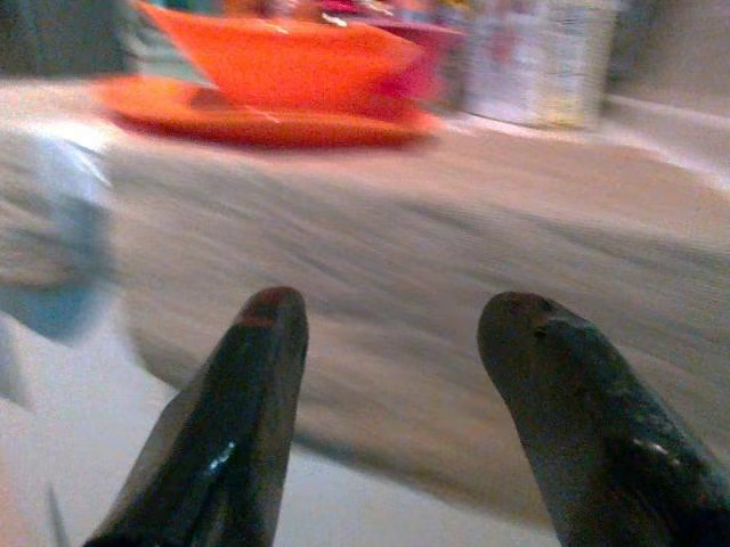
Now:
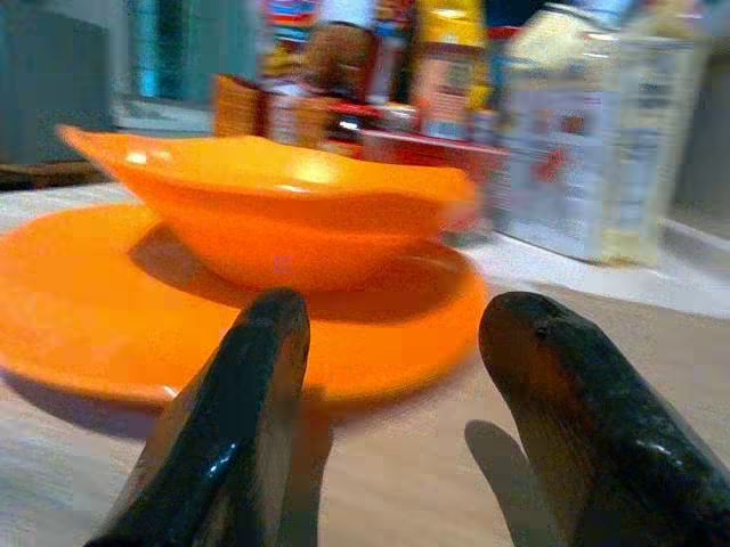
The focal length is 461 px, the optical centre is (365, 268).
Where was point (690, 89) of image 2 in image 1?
out of view
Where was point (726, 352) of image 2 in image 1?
[591, 154]
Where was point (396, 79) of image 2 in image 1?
out of view
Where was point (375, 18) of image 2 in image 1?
out of view
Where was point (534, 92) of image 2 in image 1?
out of view
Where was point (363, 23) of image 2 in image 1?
out of view
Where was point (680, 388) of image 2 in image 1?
[536, 158]
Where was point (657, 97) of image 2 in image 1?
out of view
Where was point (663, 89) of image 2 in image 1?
out of view
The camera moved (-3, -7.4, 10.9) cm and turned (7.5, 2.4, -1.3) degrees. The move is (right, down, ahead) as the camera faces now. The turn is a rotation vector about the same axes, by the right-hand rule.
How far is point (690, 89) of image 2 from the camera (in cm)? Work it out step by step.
Same point in image 1: out of view, so can't triangulate
Estimated depth: about 34.7 cm
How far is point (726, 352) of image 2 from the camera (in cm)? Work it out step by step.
Same point in image 1: (591, 154)
Lens distortion: small
Corrected for the turn = (591, 154) rotated by (-7.5, -2.4, 1.3) degrees = (565, 223)
Disparity in x = 565 - 726 = -161 px
Pixels from centre = 565 - 365 = 200 px
Depth = (focal length * move right - pixels from centre * move ahead) / disparity = (461 * (-3) - 200 * 10.9) / (-161) = (-1383 - 2180) / (-161) = -3563 / (-161) = 22.1 cm
